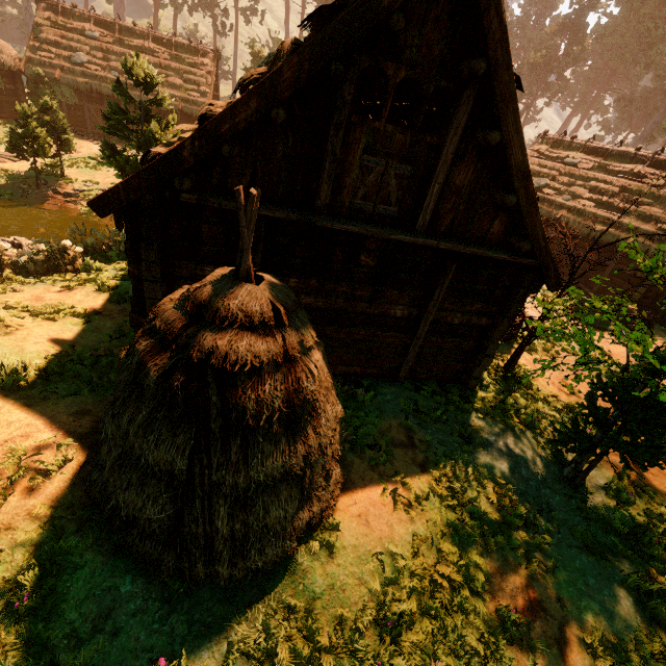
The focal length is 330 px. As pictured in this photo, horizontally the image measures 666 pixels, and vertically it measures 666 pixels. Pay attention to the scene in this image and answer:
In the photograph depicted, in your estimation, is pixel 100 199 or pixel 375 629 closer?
pixel 375 629

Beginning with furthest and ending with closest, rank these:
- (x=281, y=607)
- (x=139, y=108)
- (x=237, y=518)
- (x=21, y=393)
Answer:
1. (x=139, y=108)
2. (x=21, y=393)
3. (x=281, y=607)
4. (x=237, y=518)

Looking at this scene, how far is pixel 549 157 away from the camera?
23312mm

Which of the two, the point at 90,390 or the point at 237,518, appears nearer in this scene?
the point at 237,518

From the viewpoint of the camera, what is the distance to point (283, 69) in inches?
181

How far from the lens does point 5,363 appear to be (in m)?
5.20

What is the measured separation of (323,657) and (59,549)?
126 inches

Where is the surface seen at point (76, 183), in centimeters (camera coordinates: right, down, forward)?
(-1383, -805, 1795)

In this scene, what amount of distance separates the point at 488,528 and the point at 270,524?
4.11 metres

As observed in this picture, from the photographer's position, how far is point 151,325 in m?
3.67

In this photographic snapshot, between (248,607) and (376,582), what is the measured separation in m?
1.71

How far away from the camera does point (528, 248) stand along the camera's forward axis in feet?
22.6

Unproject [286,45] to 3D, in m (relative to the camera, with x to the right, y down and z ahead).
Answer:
(-0.67, -4.18, 4.84)

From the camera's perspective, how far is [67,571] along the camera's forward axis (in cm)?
362

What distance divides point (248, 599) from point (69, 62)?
35.6 meters

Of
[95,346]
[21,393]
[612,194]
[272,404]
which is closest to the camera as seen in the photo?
[272,404]

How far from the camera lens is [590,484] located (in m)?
7.50

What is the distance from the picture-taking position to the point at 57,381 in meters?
5.62

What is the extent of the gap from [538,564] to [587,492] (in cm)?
287

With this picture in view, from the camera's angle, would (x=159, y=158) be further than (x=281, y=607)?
Yes

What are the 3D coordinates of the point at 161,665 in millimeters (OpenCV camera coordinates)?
(-1684, 3270, 3275)

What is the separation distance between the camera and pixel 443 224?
6.90 m

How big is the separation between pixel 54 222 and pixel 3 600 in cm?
1794
